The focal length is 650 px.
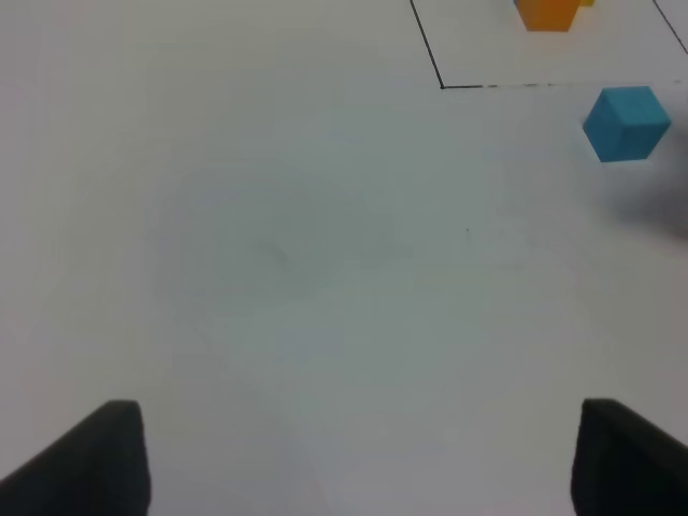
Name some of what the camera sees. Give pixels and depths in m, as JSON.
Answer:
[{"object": "blue block", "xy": [628, 125], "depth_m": 0.464}]

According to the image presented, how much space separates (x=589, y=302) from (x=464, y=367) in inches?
3.94

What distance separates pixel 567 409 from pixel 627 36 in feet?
1.244

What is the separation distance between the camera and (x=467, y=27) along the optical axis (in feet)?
1.878

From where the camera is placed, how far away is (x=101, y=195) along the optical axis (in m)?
0.427

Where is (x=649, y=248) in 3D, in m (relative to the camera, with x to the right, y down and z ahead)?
(0.207, -0.009, 0.453)

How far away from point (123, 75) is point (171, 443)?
0.287m

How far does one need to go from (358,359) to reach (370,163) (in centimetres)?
15.6

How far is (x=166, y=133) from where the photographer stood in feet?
1.521

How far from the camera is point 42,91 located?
1.549 feet

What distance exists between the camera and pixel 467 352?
392 millimetres

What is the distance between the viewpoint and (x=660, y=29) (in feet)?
1.977

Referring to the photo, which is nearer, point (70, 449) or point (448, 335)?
point (70, 449)

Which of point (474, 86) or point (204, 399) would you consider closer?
point (204, 399)

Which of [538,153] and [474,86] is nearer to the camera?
[538,153]

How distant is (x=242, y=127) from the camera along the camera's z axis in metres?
0.475

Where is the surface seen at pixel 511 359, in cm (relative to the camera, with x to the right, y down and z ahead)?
(9.7, 5.8, 39.2)

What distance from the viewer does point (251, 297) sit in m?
0.396
